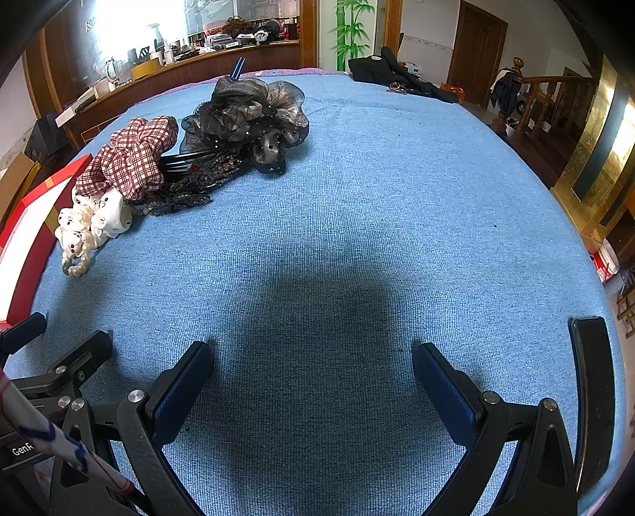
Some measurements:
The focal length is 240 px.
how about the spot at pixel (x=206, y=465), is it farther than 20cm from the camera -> no
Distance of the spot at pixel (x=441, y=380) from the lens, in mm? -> Its depth is about 79mm.
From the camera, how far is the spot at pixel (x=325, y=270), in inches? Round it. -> 6in, roughly.
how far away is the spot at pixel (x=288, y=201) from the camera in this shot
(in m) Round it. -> Close to 0.17m.
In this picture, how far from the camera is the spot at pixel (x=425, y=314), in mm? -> Somewhere near 125mm.
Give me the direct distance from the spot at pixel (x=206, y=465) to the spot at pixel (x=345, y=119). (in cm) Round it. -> It comes to 35cm.
